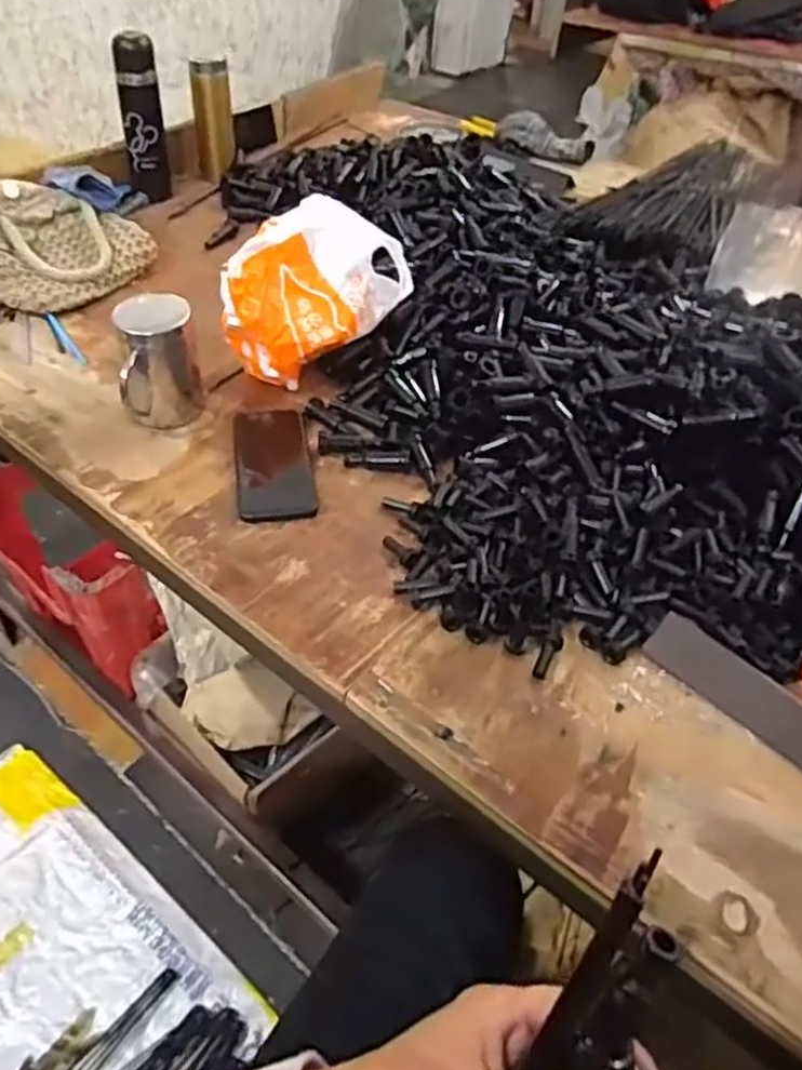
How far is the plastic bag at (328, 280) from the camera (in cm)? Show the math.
Endpoints: (240, 364), (399, 243)
Physical span: about 21.6 cm
Span in pixels = sqrt((399 - 240)^2 + (364 - 243)^2) = 200 px
Focal length: about 750 px
Distance = focal length * physical span / span in pixels = 750 * 21.6 / 200 = 81.0 cm
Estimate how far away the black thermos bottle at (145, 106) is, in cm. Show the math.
Endpoints: (129, 30), (153, 203)
Physical span: about 27.2 cm
Span in pixels = sqrt((153 - 129)^2 + (203 - 30)^2) = 175 px
Distance = focal length * physical span / span in pixels = 750 * 27.2 / 175 = 116.6 cm
